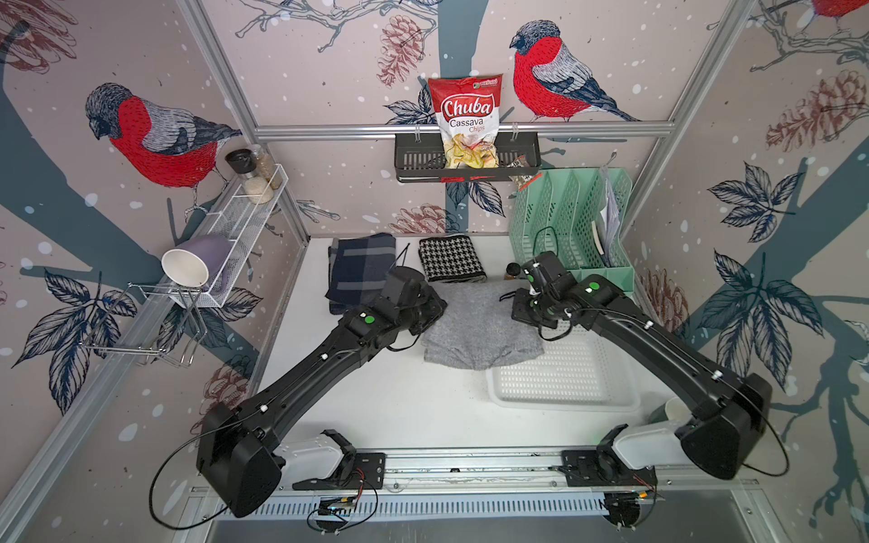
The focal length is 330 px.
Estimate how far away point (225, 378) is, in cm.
84.9
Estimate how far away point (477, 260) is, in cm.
110.9
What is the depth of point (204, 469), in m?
0.427
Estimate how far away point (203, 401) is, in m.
0.774
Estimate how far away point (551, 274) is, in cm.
58.1
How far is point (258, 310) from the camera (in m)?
1.006
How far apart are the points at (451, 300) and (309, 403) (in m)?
0.401
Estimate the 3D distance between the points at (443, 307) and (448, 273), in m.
0.397
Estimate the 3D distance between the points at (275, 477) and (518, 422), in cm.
57.9
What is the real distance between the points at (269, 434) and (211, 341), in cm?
53.1
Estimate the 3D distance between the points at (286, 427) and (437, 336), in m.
0.350
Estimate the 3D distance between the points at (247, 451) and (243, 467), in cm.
1.9
